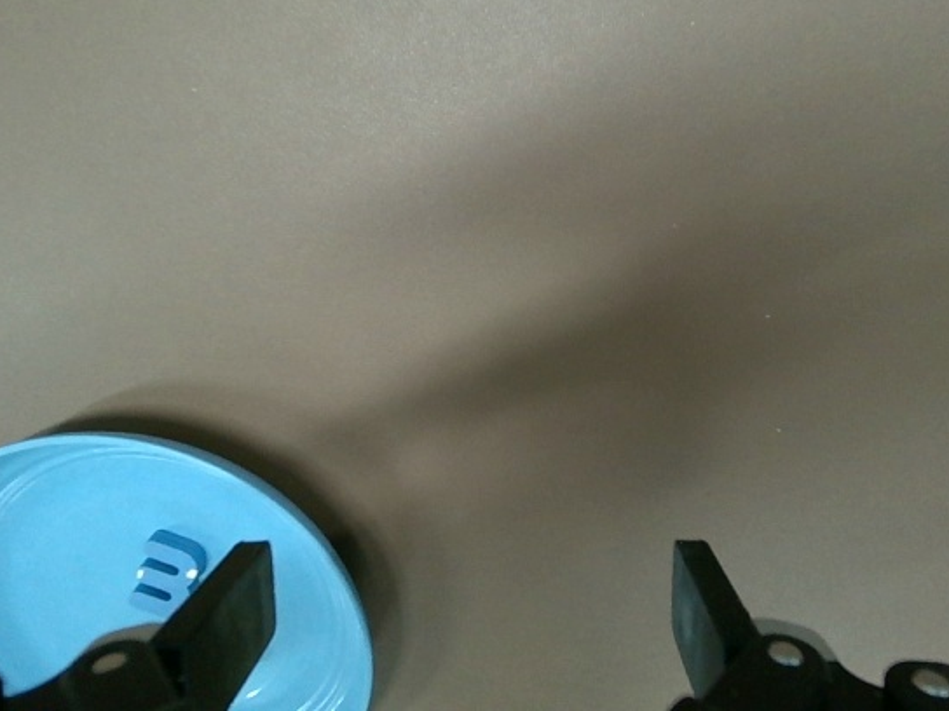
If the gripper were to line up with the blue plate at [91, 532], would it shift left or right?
left
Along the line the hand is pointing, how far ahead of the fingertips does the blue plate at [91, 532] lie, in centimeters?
11.4 cm
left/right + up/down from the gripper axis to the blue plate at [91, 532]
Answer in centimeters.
left 16.9 cm and down 4.6 cm
